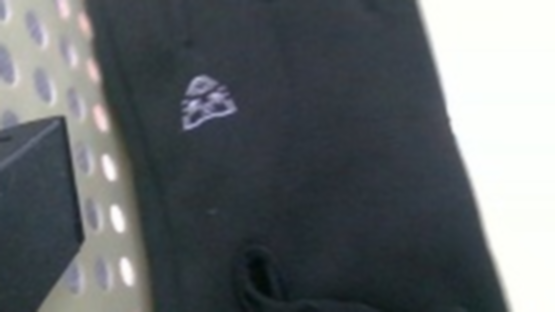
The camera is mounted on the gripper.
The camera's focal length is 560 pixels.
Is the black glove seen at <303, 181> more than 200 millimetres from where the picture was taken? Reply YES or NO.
NO

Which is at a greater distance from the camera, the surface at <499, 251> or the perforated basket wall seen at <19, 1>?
surface at <499, 251>

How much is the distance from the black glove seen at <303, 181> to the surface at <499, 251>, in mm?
66

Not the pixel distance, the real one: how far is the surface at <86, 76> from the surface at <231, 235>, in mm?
64

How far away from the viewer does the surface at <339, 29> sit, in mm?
152

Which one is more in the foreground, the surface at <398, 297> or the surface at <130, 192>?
surface at <398, 297>

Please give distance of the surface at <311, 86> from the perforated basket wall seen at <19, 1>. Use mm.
74

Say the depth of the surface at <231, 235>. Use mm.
143

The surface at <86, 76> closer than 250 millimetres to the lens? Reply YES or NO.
YES

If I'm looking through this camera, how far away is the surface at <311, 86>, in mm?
149

